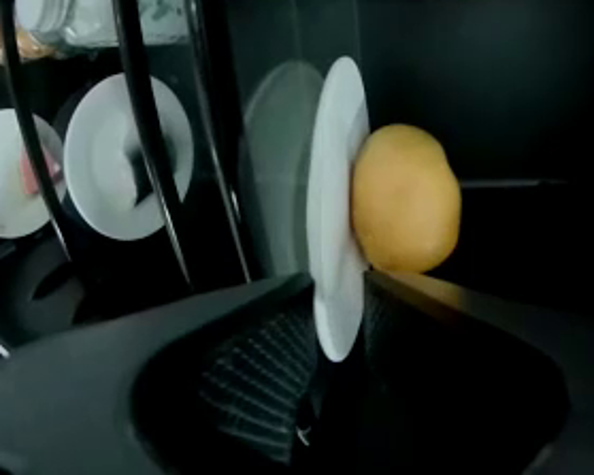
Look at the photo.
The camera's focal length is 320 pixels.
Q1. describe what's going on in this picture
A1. a dark gripper is at the bottom of the view, with a white plate seen edge-on between its fingers and a rounded yellow, potato-like item just to the right. on the left, behind some dark bars, there are a couple more white plates and a clear container near the top. the surfaces around them are mostly black.

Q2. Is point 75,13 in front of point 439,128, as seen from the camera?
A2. Yes.

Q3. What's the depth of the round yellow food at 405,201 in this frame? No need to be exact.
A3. The depth is 6 in.

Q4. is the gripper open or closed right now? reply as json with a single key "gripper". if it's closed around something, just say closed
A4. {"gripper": "closed"}

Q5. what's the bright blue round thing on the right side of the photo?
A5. it's yellow-orange, not blue

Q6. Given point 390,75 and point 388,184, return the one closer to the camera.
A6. Point 388,184, I think.

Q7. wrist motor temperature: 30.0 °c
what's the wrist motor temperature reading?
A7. 30.0 °c

